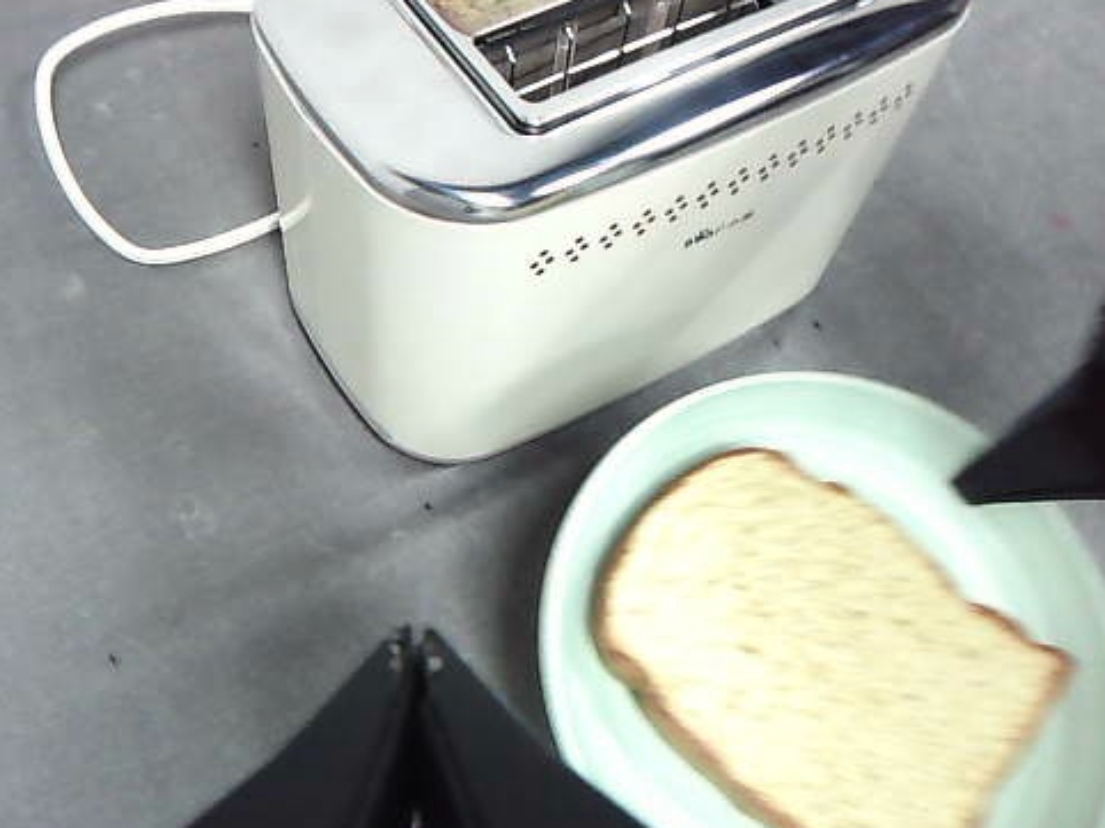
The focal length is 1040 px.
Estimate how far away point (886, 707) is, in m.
0.353
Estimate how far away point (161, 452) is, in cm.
48.1
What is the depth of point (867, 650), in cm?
36.1
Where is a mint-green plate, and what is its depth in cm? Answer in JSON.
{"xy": [863, 434], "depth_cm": 42.6}
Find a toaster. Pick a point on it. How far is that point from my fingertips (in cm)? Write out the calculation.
Where the fingertips would meet: at (412, 663), depth ≈ 13.3 cm
Toaster: at (551, 205), depth ≈ 32.3 cm
Forward = object depth - fingertip depth = 32.3 - 13.3 = 19.0 cm
Right of the fingertips ≈ 4.3 cm
Down from the fingertips ≈ -10.4 cm
Straight-line distance = √(forward² + right² + down²) = √(19.0² + 4.3² + (-10.4)²) = 22.1 cm
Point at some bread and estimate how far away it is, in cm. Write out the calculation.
Pixel: (787, 636)
Edge pixels: (722, 786), (909, 542)
Span in pixels = √((909 - 722)² + (786 - 542)²) = 307 px
Actual span ≈ 11.3 cm
Depth = focal length · actual span / span in pixels = 1040 · 11.3 / 307 = 38.3 cm
